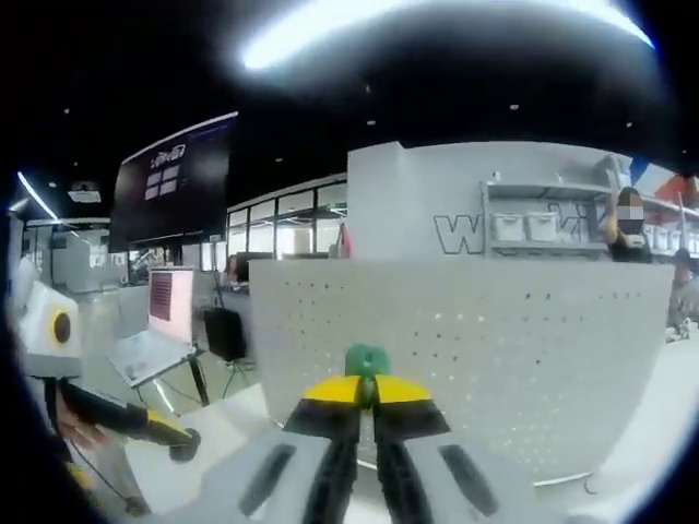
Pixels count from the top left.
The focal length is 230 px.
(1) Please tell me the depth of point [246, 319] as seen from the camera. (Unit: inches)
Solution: 89.6 in
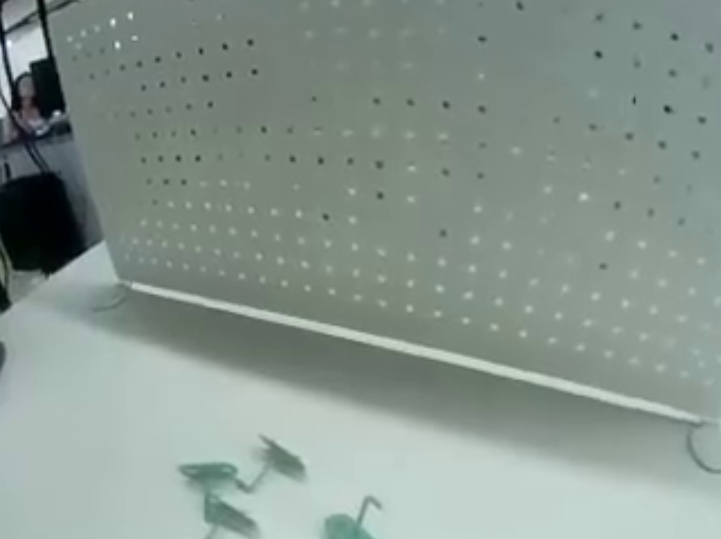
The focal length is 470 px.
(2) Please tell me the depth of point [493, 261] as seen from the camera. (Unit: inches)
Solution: 14.4 in
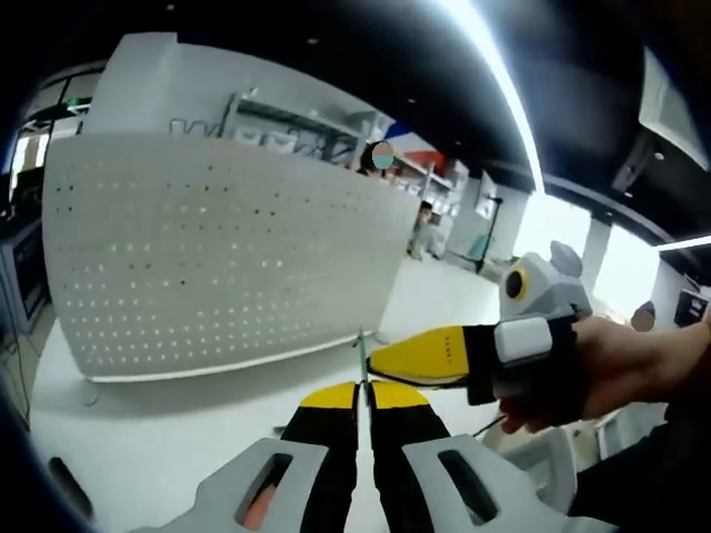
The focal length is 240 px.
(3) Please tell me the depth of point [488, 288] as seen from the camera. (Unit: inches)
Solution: 58.9 in
